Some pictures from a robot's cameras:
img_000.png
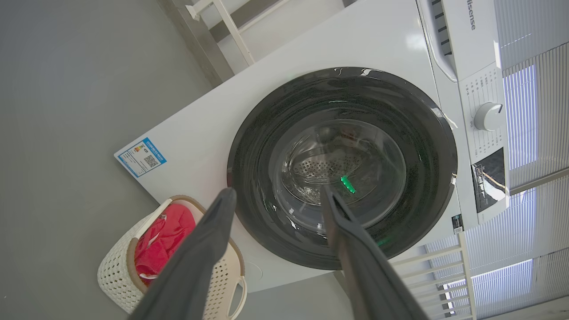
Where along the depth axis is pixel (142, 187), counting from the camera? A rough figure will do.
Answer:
532 mm.
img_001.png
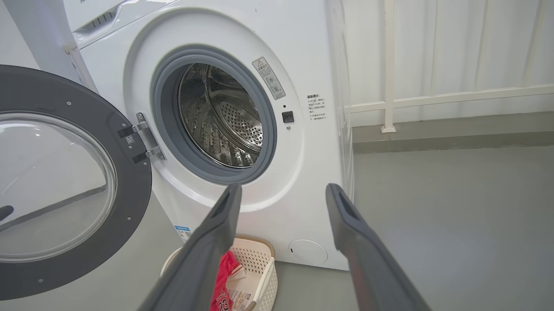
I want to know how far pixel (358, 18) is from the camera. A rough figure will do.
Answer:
896 mm.
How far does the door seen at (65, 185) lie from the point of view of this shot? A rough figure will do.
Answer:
416 mm.
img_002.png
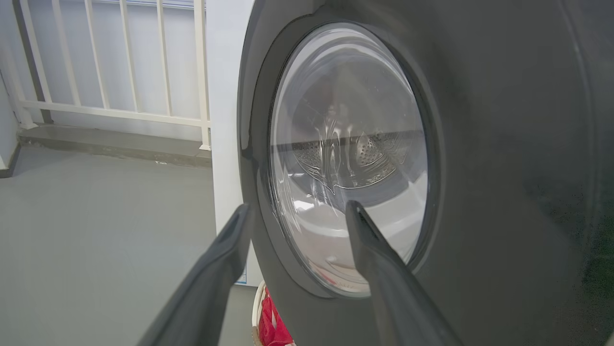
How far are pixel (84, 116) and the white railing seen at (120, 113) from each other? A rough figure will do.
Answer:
268 mm.
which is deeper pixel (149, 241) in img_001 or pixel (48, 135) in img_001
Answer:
Pixel (149, 241) in img_001.
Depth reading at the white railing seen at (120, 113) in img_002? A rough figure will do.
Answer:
1207 mm.
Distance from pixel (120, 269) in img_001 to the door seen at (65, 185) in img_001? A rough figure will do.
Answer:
493 mm.
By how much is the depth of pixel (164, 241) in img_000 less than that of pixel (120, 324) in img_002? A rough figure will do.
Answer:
93 mm.
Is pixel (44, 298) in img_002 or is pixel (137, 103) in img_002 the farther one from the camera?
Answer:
Pixel (137, 103) in img_002.
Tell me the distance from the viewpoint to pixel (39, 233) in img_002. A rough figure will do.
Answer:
688 mm.
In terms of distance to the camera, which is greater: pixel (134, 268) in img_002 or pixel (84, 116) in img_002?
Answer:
Pixel (84, 116) in img_002.
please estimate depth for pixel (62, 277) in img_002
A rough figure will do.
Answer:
577 mm.
